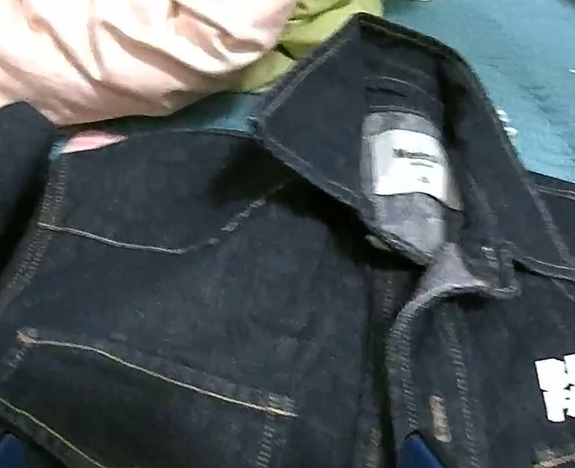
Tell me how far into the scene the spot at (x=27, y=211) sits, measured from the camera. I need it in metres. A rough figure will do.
Around 0.21 metres.
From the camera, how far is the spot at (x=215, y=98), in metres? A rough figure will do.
I'd estimate 0.32 metres.
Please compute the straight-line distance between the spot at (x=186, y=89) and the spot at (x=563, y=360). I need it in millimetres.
Around 243 millimetres, point to point.
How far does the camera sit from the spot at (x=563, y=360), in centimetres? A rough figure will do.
That's 18 centimetres.
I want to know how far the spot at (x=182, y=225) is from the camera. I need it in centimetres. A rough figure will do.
It's 21 centimetres away.
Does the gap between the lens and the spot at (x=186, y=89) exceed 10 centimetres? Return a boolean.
True
